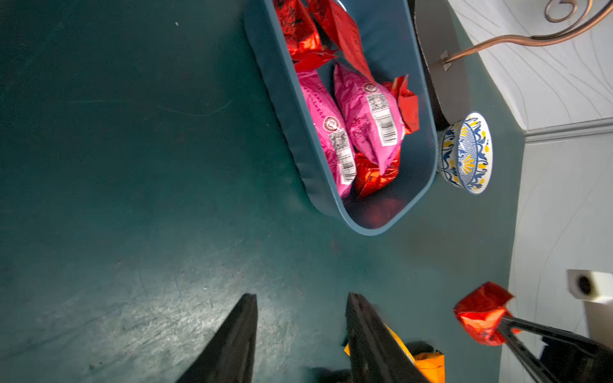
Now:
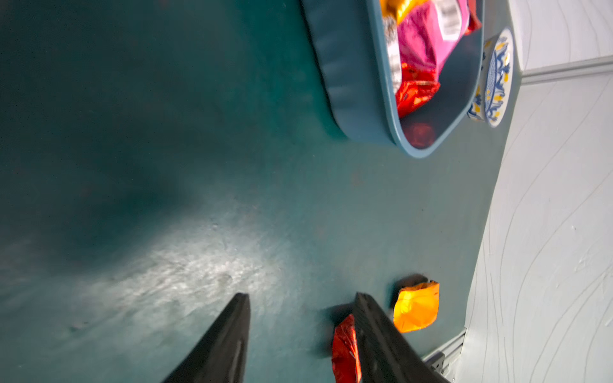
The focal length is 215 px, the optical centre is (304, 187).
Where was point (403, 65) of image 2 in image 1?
[360, 160]
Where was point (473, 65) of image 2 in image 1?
[430, 152]
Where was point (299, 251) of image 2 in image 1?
[279, 310]
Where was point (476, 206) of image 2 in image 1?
[490, 267]
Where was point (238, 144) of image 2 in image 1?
[228, 223]
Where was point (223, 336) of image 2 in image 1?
on the gripper
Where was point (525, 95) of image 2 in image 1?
[532, 152]
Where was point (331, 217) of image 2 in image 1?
[310, 279]
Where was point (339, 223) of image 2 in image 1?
[318, 285]
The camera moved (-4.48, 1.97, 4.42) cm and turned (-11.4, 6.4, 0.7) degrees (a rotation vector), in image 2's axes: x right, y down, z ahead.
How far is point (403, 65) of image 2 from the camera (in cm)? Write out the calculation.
Match in image 1: (360, 160)
Lens distortion: small, but non-square pixels can throw off triangulation
Estimated depth: about 16.5 cm
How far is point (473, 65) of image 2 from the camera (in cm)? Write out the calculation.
Match in image 1: (430, 152)
Lens distortion: small, but non-square pixels can throw off triangulation
Estimated depth: about 20.3 cm
